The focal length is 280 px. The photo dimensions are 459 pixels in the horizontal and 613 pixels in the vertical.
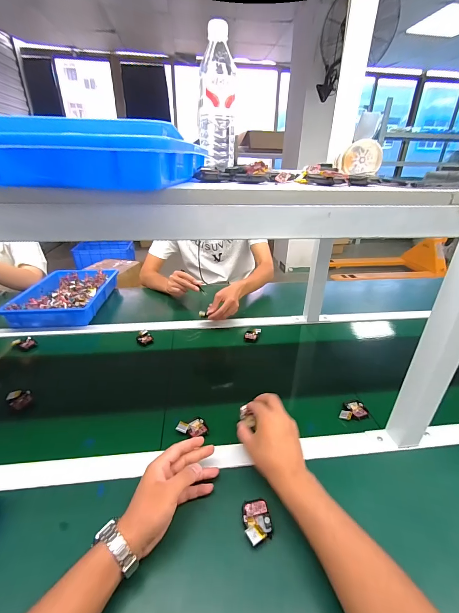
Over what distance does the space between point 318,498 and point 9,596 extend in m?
0.372

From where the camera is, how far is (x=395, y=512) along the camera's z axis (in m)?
0.435

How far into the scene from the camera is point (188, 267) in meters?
1.176

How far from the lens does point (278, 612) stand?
0.308 m

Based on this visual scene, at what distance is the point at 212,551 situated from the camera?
35.1 cm

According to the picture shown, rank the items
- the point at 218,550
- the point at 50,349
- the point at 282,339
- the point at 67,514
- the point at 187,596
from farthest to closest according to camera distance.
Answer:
the point at 282,339 → the point at 50,349 → the point at 67,514 → the point at 218,550 → the point at 187,596

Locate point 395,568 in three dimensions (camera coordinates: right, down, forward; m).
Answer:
(0.166, 0.260, 0.278)

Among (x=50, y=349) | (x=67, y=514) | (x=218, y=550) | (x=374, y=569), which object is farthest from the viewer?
(x=50, y=349)

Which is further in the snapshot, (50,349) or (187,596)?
(50,349)

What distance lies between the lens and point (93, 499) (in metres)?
0.404

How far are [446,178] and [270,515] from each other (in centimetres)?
52.8

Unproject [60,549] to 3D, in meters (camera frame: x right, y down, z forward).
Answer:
(-0.218, 0.313, 0.360)

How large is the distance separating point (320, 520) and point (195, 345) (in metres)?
0.577

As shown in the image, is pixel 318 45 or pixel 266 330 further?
pixel 318 45

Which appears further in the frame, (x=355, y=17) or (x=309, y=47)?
(x=309, y=47)

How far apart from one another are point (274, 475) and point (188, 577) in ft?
0.496

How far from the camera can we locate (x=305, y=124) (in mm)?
2271

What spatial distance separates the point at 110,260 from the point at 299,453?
2580 mm

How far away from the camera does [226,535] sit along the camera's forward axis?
1.199 feet

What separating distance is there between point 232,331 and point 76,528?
57.4cm

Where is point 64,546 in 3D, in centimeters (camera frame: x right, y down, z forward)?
(-21.5, 31.2, 36.3)

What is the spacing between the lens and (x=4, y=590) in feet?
1.046

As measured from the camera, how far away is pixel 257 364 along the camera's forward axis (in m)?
1.354
